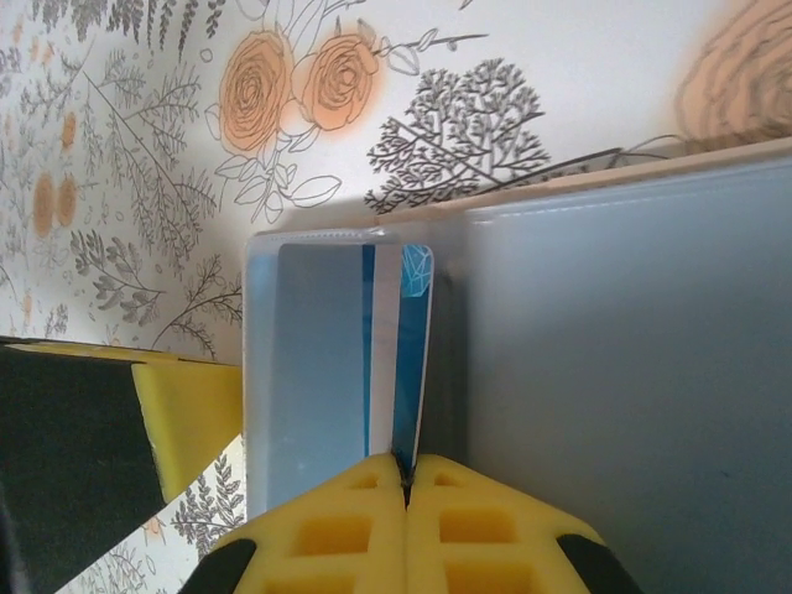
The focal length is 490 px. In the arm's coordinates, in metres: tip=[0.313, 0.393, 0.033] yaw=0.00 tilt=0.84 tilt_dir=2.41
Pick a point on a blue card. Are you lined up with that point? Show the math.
Blue card: pixel (394, 335)
Going straight down, the gripper lands at: (449, 464)
Offset right in the picture: about -0.002 m
Offset up in the picture: about 0.028 m
Picture right, in the arm's axes = (cos(yaw), sin(yaw)) = (cos(0.00), sin(0.00)) = (1.000, 0.000)
Picture up, in the arm's axes = (-sin(yaw), cos(yaw)) = (0.000, 1.000)
Move = offset right * picture right + offset up * picture up = -0.002 * (1.000, 0.000) + 0.028 * (0.000, 1.000) = (-0.002, 0.028) m
New position = tip + move = (0.313, 0.393) + (-0.002, 0.028) = (0.311, 0.421) m
Distance to move = sqrt((-0.002)^2 + 0.028^2) = 0.028 m
Lined up (within 0.02 m)? 0.028 >= 0.02, so no
